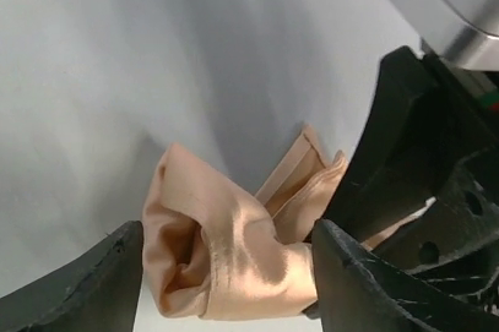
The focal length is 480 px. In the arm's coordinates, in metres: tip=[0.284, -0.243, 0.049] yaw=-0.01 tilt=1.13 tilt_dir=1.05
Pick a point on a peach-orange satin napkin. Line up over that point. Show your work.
Peach-orange satin napkin: pixel (226, 256)
Spot straight below the gripper: (206, 230)
Offset right in the image ≈ 0.007 m
Offset up in the image ≈ -0.009 m
Image right, in the arm's axes = (cos(yaw), sin(yaw)) = (cos(-0.01), sin(-0.01)) = (1.000, -0.010)
Image up, in the arm's axes = (-sin(yaw), cos(yaw)) = (0.010, 1.000)
Move = offset right × image right + offset up × image up = 0.007 × (1.000, -0.010) + (-0.009) × (0.010, 1.000) = (0.007, -0.009) m
New position = tip + move = (0.284, -0.243) + (0.007, -0.009) = (0.291, -0.252) m
Length of the move = √(0.007² + (-0.009)²) = 0.011 m
Lined up before moving (within 0.02 m)? 0.011 < 0.02, so yes
